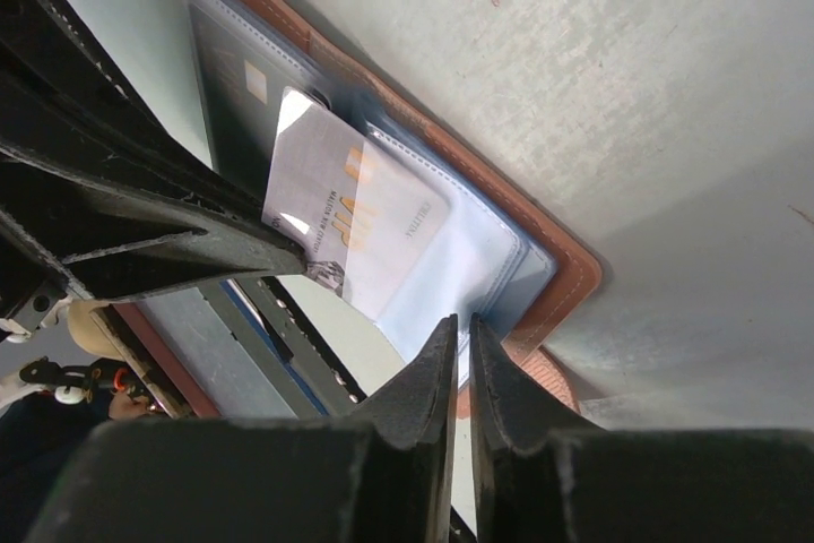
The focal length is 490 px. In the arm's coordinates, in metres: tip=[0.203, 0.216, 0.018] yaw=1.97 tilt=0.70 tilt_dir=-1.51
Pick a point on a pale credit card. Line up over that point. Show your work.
Pale credit card: at (345, 216)
Spot straight below the gripper: (481, 310)
Error right in the image ≈ -0.046 m
Error up in the image ≈ 0.023 m
Image right, in the arm's axes = (cos(yaw), sin(yaw)) = (cos(1.97), sin(1.97)) = (-0.389, 0.921)
Image up, in the arm's axes = (-sin(yaw), cos(yaw)) = (-0.921, -0.389)
Move = error right × image right + error up × image up = -0.046 × (-0.389, 0.921) + 0.023 × (-0.921, -0.389) = (-0.003, -0.051) m
Target = tip + move = (0.203, 0.216) + (-0.003, -0.051) = (0.200, 0.165) m
Length of the move = √((-0.003)² + (-0.051)²) = 0.051 m
Lined up already (within 0.02 m)? 0.051 ≥ 0.02, so no
